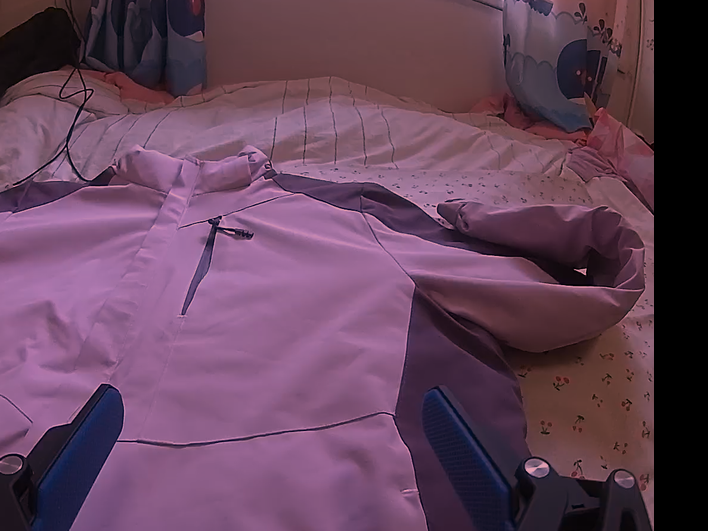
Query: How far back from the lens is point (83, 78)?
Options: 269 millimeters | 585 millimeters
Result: 585 millimeters
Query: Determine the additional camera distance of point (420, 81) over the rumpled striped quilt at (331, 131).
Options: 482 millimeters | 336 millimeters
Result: 336 millimeters
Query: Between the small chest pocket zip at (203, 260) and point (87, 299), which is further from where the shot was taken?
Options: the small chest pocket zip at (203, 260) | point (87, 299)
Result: the small chest pocket zip at (203, 260)
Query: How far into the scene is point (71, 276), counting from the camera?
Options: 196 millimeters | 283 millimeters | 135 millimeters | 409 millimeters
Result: 196 millimeters
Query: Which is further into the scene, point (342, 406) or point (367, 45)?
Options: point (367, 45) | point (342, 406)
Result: point (367, 45)
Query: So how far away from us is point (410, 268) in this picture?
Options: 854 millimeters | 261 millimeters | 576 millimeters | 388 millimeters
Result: 261 millimeters
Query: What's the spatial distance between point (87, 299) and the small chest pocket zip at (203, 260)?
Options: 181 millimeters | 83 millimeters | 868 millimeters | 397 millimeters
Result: 83 millimeters
